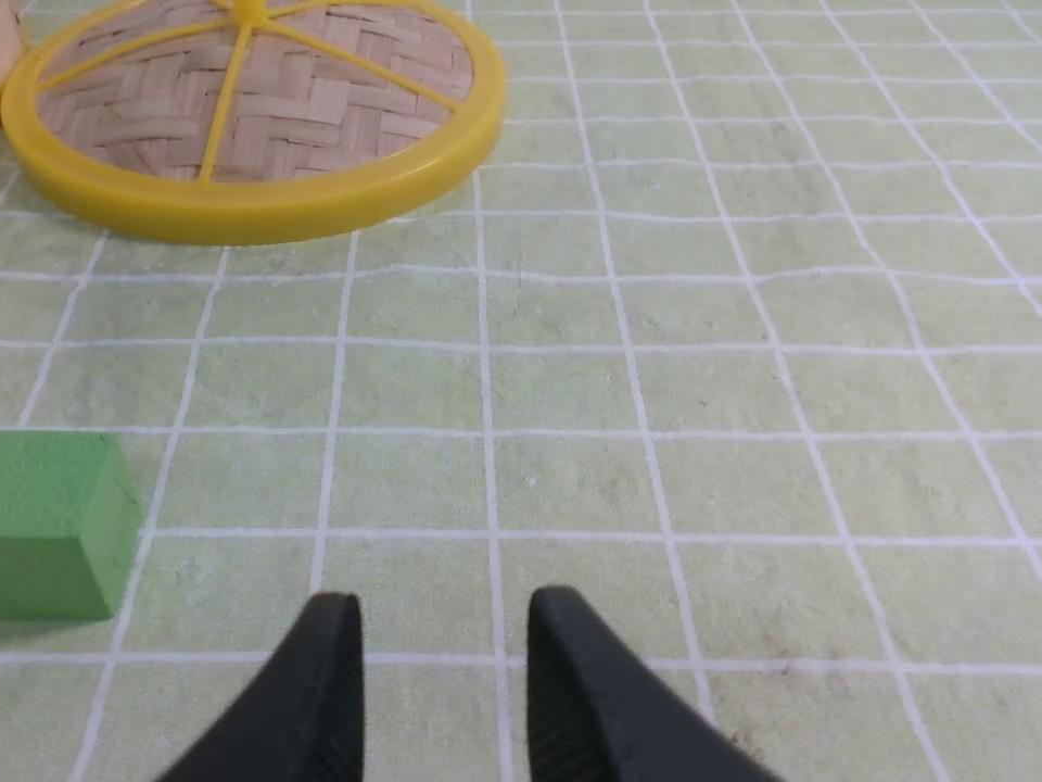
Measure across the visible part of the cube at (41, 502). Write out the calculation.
True size ≈ 4.8 cm
Edge pixels: (41, 431), (41, 619)
Size in pixels = 619 - 431 = 188 px
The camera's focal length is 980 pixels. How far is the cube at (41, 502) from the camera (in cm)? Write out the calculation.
Depth = focal length × true size / size in pixels = 980 × 4.8 / 188 = 25.0 cm
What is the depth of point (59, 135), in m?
0.401
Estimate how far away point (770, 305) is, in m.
0.347
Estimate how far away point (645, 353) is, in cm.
32.8
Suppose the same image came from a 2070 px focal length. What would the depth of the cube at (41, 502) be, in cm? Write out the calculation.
Depth = focal length × true size / size in pixels = 2070 × 4.8 / 188 = 52.9 cm
